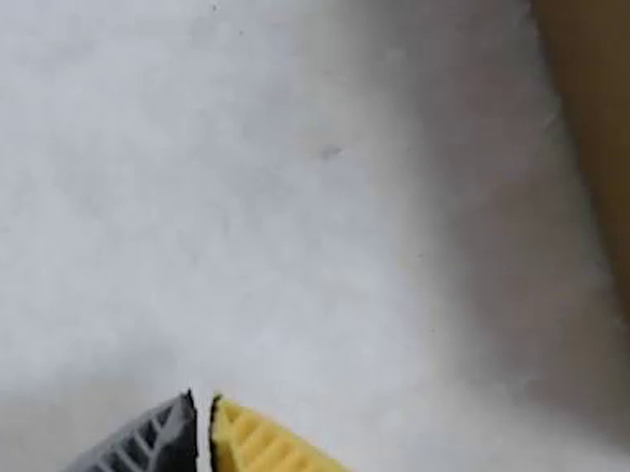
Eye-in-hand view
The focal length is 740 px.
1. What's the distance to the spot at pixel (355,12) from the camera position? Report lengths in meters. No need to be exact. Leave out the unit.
0.19
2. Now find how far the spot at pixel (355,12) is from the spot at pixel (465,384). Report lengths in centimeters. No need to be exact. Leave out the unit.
9
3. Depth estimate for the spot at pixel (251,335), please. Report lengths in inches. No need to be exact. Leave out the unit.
7
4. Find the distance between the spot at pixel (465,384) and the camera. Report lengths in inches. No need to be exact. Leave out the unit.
7
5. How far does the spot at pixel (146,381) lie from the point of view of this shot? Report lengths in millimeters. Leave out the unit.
162
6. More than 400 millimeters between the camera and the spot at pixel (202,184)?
No.
